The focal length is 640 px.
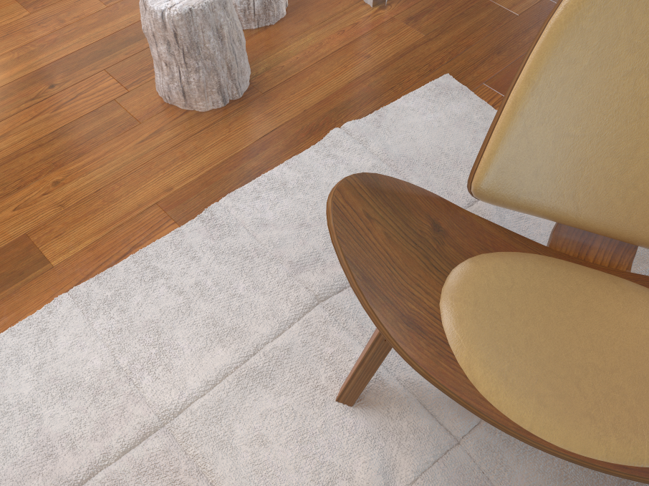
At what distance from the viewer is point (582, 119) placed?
120 cm

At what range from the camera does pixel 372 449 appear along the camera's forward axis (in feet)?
4.25

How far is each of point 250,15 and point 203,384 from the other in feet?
4.25

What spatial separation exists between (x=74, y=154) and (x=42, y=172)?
0.33ft

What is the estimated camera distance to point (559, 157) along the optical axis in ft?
4.03

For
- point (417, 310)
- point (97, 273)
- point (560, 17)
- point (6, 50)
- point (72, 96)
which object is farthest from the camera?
point (6, 50)

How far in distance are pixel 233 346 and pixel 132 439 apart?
0.29m

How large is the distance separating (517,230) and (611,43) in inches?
23.7

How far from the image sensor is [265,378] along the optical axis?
139 centimetres

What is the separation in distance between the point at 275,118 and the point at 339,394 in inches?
35.6

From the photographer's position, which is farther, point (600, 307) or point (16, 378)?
point (16, 378)

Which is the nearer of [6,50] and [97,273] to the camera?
[97,273]

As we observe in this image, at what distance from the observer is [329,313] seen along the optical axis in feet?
4.86

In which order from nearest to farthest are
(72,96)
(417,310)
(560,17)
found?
(417,310) < (560,17) < (72,96)

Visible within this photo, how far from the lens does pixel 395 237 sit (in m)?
1.08

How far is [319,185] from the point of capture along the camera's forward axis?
5.68 feet

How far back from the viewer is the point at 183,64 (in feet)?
5.90

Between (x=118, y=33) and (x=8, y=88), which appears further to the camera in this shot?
(x=118, y=33)

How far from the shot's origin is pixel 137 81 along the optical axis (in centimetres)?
199

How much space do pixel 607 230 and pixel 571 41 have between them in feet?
1.24

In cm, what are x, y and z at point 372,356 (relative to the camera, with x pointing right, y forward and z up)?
(9, 121, -22)

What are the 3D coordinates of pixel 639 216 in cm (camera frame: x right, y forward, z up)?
(61, 123, 5)

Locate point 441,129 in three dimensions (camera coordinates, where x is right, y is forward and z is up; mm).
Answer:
(343, 1868, 332)
